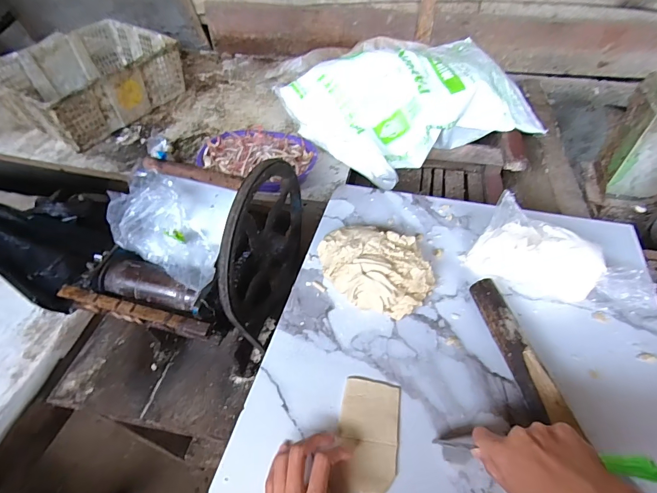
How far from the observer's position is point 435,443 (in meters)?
0.383

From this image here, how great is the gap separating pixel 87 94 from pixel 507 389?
122.8 cm

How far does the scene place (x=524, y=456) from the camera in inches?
11.53

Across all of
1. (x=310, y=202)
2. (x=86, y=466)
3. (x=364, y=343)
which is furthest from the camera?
(x=86, y=466)

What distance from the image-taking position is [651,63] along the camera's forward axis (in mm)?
1231

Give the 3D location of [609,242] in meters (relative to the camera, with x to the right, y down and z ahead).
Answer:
(0.451, -0.006, 0.562)

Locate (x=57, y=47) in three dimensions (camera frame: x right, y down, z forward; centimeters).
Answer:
(-84.6, -62.7, 121.5)

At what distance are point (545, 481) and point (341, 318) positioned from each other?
27.9cm

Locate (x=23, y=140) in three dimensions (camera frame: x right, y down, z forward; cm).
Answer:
(-88.8, -31.0, 113.8)

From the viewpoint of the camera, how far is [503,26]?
1302 millimetres

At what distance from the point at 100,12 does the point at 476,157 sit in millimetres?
1583

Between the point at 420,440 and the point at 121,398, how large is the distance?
543 millimetres

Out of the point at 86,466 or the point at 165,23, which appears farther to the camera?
the point at 165,23

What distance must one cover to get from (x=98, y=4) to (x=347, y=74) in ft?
3.827

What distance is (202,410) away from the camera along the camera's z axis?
0.652m

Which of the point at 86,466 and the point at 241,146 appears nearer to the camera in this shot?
the point at 241,146

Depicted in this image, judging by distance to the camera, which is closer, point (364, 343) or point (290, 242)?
point (364, 343)

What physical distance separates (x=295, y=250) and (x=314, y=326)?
24.0cm

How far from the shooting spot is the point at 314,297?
520 millimetres

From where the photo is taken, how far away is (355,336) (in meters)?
0.476

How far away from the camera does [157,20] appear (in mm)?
1516

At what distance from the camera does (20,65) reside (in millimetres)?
1167

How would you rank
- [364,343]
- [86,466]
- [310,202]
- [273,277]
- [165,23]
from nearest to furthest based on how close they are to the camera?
[364,343] < [273,277] < [310,202] < [86,466] < [165,23]
